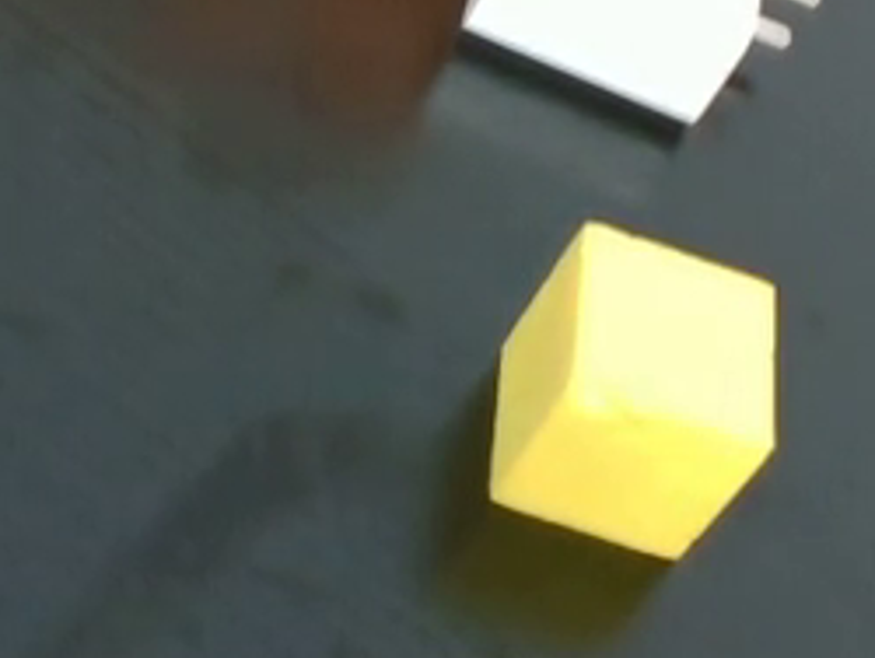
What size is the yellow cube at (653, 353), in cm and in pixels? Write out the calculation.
Real size ≈ 4.9 cm
Opposite edges: (594, 532), (686, 257)
Size in the image = sqrt((686 - 594)^2 + (532 - 257)^2) = 290 px
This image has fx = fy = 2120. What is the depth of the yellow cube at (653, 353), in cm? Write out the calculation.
Distance = focal length * real size / size in the image = 2120 * 4.9 / 290 = 35.8 cm
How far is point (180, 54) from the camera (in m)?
0.40
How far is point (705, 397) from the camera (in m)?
0.34
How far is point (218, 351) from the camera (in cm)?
36.1
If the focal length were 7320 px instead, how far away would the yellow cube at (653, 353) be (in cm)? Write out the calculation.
Distance = focal length * real size / size in the image = 7320 * 4.9 / 290 = 123.7 cm
